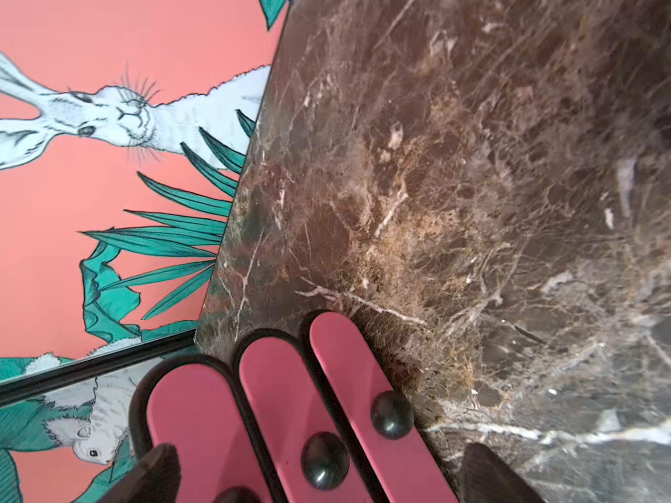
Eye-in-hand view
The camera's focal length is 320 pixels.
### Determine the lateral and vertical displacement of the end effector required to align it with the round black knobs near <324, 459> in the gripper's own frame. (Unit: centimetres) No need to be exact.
Right 0 cm; down 9 cm

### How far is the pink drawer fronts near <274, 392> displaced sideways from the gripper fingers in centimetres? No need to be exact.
Left 3 cm

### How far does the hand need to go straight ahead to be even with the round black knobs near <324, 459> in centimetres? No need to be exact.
~6 cm

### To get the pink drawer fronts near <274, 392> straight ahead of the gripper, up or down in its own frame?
Down

